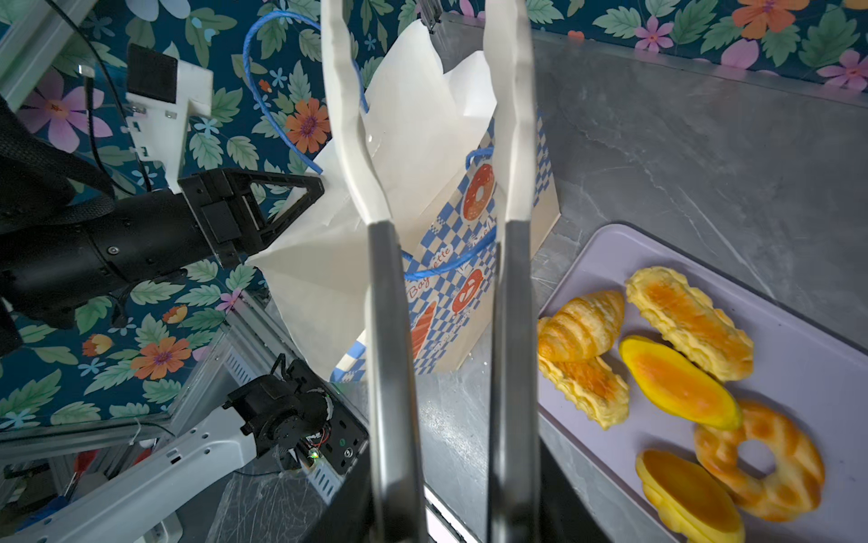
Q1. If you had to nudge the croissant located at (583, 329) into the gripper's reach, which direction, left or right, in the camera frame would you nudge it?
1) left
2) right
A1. 1) left

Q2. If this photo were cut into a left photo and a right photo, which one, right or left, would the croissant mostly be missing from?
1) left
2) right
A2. 1) left

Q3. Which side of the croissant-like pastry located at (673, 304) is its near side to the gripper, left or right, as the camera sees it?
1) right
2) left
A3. 2) left

